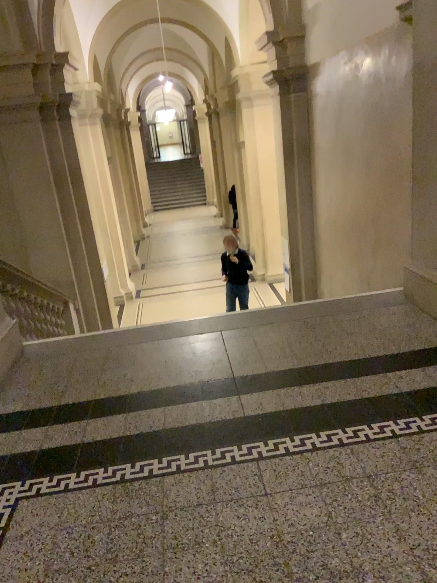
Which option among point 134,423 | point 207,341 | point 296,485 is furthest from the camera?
point 207,341

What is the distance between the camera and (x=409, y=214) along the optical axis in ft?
12.5

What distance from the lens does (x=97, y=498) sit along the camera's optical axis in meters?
1.97

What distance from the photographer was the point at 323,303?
12.1ft

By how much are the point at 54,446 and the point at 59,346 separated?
4.10ft

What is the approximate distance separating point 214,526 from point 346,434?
2.40ft

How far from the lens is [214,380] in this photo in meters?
2.78

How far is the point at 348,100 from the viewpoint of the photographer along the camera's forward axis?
496 cm

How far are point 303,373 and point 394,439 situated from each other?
2.37 feet

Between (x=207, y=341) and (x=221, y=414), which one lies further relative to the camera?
(x=207, y=341)

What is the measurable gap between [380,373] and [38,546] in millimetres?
1829

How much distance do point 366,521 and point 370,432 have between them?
50cm

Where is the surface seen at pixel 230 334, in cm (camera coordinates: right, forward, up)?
(9, 334, -34)

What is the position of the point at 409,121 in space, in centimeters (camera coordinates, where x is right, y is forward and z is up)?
(150, 379, 129)

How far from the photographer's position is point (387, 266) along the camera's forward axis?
449 cm

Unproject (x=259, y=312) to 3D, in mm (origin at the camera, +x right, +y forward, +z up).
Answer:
(316, 3635, -202)

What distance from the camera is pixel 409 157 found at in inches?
139

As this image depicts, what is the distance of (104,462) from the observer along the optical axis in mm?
2172

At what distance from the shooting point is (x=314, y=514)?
1.74m

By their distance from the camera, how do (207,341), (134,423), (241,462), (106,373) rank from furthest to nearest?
(207,341) → (106,373) → (134,423) → (241,462)

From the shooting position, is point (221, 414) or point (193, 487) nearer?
point (193, 487)

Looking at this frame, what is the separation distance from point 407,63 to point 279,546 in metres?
3.77
